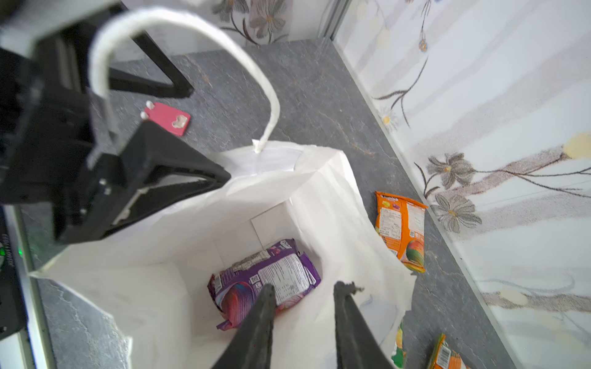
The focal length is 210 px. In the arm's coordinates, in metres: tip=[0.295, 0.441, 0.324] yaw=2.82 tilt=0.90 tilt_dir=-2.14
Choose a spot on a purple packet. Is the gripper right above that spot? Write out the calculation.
Purple packet: pixel (280, 267)
Going straight down, the gripper lands at: (252, 278)
Offset right in the image ≈ 0.039 m
Offset up in the image ≈ 0.014 m
Image right, in the arm's axes = (cos(yaw), sin(yaw)) = (cos(2.82), sin(2.82)) = (-0.949, 0.316)
Image up, in the arm's axes = (-sin(yaw), cos(yaw)) = (-0.316, -0.949)
Move = offset right × image right + offset up × image up = 0.039 × (-0.949, 0.316) + 0.014 × (-0.316, -0.949) = (-0.041, -0.001) m
New position = tip + move = (0.295, 0.441) + (-0.041, -0.001) = (0.254, 0.440) m
Length of the move = √((-0.041)² + (-0.001)²) = 0.041 m
Lined up (within 0.02 m)? 0.041 ≥ 0.02, so no
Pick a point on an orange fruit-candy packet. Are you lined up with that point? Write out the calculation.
Orange fruit-candy packet: pixel (401, 212)
Going straight down, the gripper lands at: (252, 278)
Offset right in the image ≈ 0.323 m
Offset up in the image ≈ 0.123 m
Image right, in the arm's axes = (cos(yaw), sin(yaw)) = (cos(2.82), sin(2.82)) = (-0.949, 0.316)
Image up, in the arm's axes = (-sin(yaw), cos(yaw)) = (-0.316, -0.949)
Move = offset right × image right + offset up × image up = 0.323 × (-0.949, 0.316) + 0.123 × (-0.316, -0.949) = (-0.345, -0.015) m
New position = tip + move = (0.295, 0.441) + (-0.345, -0.015) = (-0.050, 0.426) m
Length of the move = √((-0.345)² + (-0.015)²) = 0.345 m
Lined up (within 0.02 m)? 0.345 ≥ 0.02, so no
